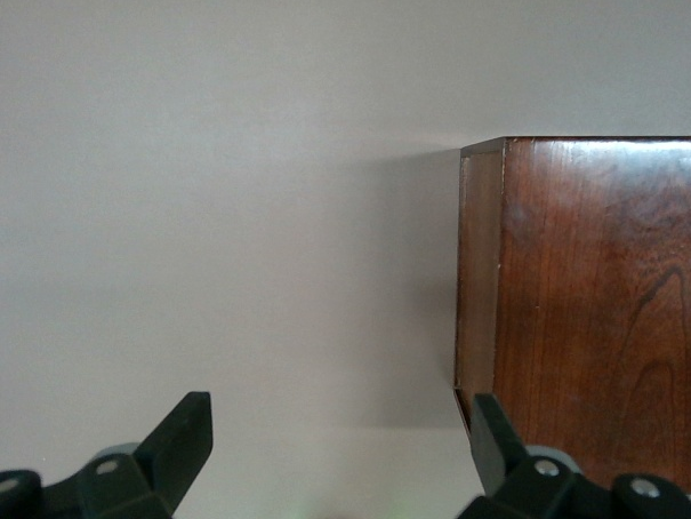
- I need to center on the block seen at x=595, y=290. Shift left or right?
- Right
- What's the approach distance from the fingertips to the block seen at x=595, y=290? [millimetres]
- 236mm
